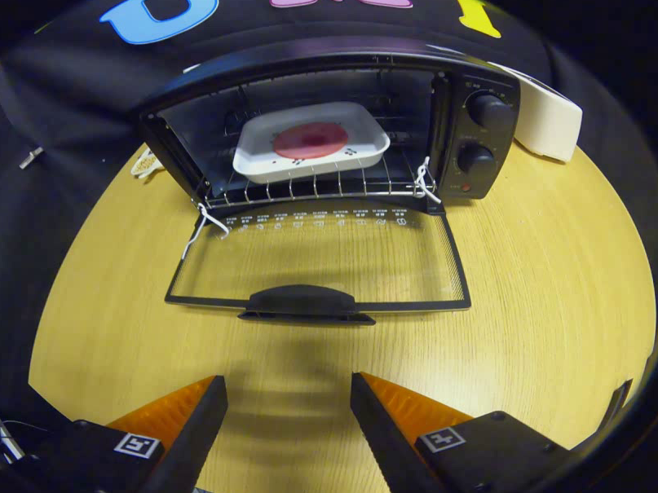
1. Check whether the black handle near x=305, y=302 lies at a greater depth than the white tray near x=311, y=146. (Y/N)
N
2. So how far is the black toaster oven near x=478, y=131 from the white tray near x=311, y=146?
17 centimeters
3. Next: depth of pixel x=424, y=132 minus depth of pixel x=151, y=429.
17 centimeters
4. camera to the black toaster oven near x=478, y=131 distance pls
19 centimeters
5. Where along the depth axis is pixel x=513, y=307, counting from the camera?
21 centimeters
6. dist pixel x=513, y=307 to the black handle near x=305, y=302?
21 centimeters
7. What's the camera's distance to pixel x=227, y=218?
32 centimeters
